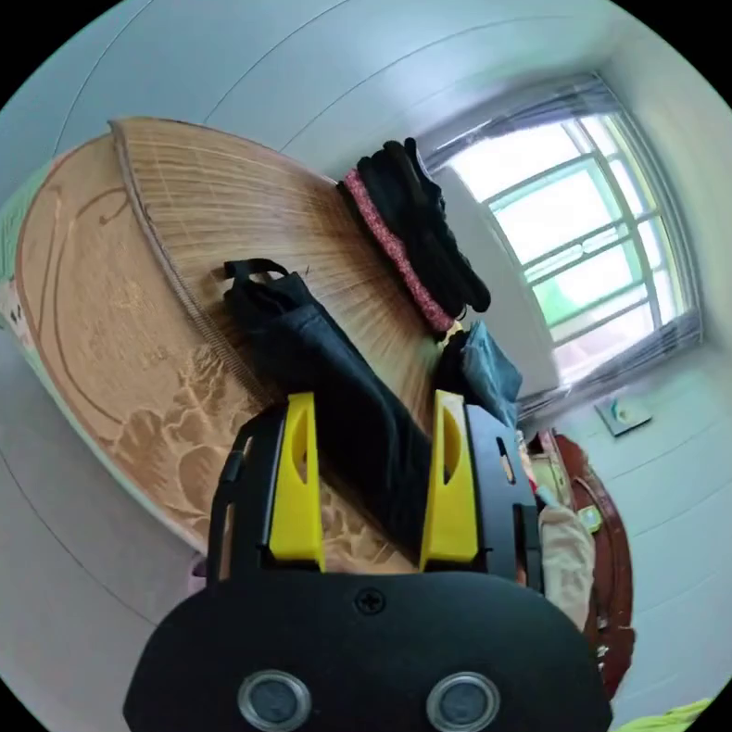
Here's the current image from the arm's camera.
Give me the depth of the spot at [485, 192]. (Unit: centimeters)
approximately 244.8 cm
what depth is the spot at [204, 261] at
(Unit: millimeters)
approximately 277 mm
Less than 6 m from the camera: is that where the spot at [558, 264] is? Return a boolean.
true
